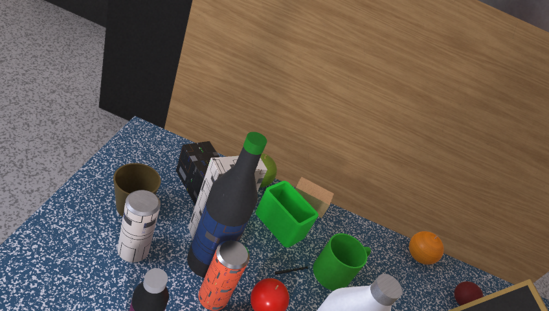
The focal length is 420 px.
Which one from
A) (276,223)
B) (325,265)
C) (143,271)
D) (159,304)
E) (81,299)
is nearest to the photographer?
(159,304)

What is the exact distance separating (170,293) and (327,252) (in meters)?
0.293

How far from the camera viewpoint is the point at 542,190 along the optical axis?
1146 millimetres

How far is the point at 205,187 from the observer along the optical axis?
0.725 m

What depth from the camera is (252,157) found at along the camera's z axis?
594 millimetres

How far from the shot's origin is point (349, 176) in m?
1.277

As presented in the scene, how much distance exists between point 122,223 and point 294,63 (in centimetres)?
63.8

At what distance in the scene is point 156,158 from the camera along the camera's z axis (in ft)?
3.023

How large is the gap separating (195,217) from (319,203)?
0.965ft

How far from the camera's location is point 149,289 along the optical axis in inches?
21.46

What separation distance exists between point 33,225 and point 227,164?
346 millimetres

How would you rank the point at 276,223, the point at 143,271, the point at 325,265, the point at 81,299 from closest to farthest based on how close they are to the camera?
1. the point at 81,299
2. the point at 143,271
3. the point at 325,265
4. the point at 276,223

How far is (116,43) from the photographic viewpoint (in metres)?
2.130

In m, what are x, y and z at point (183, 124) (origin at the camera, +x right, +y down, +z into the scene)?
(-0.286, -0.099, 1.317)

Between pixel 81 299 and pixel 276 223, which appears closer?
pixel 81 299

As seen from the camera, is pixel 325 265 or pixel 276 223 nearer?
pixel 325 265

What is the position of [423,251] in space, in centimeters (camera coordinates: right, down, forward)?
(32.6, 21.1, 91.8)

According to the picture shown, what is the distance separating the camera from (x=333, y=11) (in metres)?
1.012

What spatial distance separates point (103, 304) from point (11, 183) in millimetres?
1506

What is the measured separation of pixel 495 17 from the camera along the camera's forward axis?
0.933 metres

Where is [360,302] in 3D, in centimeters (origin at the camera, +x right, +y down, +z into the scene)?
(9.7, 16.5, 47.0)

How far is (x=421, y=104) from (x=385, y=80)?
0.383 feet

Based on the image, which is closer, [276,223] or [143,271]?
[143,271]
